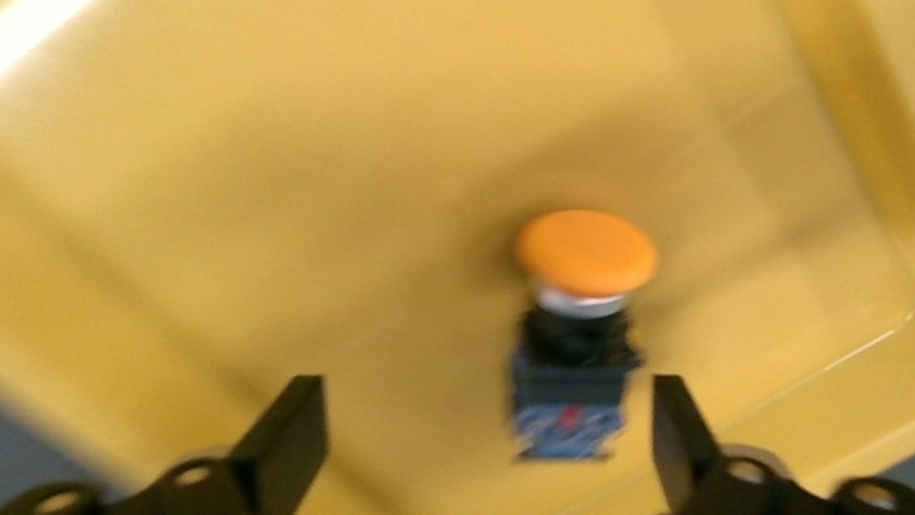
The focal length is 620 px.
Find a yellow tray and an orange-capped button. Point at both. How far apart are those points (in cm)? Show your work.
Yellow tray: at (386, 31), depth: about 16.8 cm
Orange-capped button: at (587, 253), depth: about 17.3 cm
Offset in the image plane: about 8.2 cm
Depth offset = 17.3 - 16.8 = 0.5 cm
Straight-line distance = sqrt(offset in the image plane^2 + depth offset^2) = sqrt(8.2^2 + 0.5^2) = 8.2 cm
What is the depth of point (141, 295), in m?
0.193
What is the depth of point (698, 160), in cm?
19.2
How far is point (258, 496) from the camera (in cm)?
11.5
